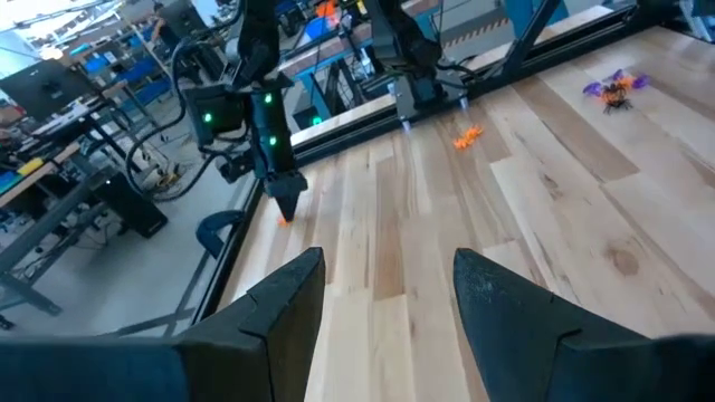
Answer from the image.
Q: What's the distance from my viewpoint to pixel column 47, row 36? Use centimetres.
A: 400.8
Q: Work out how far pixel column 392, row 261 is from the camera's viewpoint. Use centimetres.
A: 42.9
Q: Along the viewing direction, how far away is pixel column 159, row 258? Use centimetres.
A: 281.9
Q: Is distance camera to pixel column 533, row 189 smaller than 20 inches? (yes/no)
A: yes
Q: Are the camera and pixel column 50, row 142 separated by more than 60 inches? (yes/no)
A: yes
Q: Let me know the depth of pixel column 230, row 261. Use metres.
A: 0.576
